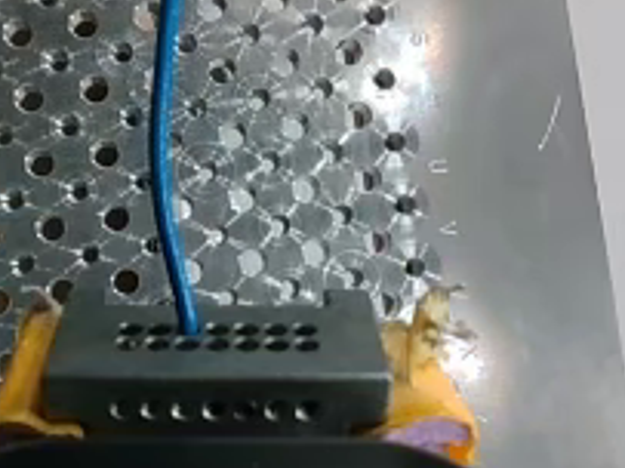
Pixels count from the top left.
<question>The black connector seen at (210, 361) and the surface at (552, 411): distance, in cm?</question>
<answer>20.8</answer>
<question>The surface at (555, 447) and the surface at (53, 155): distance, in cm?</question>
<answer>18.2</answer>
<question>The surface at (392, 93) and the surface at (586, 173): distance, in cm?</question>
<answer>6.7</answer>
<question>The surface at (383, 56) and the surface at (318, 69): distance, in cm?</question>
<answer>2.1</answer>
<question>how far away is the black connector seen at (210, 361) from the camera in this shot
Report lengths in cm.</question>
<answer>11.5</answer>
